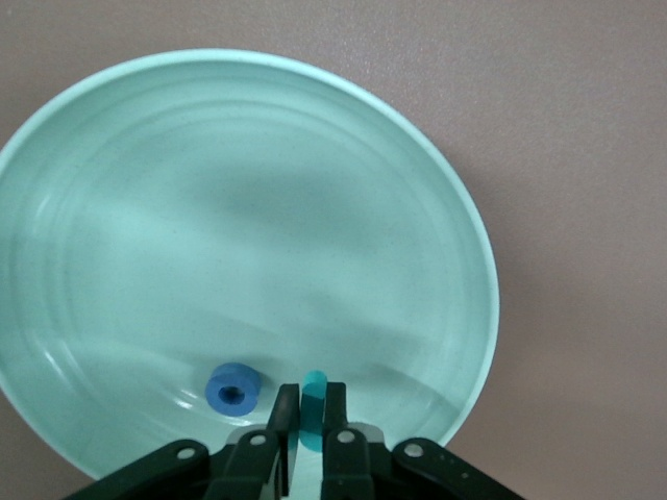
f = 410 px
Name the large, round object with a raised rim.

A plate or shallow bowl

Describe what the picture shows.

A black robotic gripper holds a small teal object over a pale green dish that has a small blue ring-shaped piece in it, on a brownish surface.

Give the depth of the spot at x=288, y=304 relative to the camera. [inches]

6.8in

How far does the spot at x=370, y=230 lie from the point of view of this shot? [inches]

6.4in

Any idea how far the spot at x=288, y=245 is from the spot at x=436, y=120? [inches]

3.0in

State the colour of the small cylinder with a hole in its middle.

It is blue.

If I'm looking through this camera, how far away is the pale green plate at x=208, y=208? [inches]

6.3in

